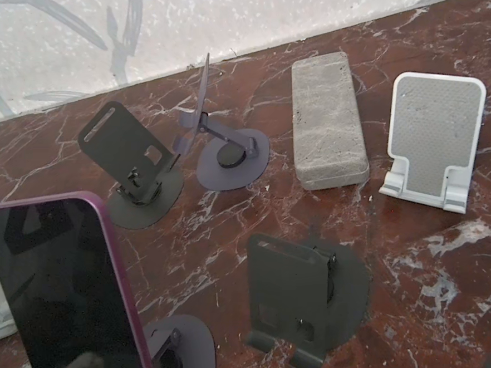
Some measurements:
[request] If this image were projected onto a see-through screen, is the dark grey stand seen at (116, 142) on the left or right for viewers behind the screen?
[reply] Right
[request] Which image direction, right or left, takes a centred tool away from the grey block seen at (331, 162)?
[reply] Left
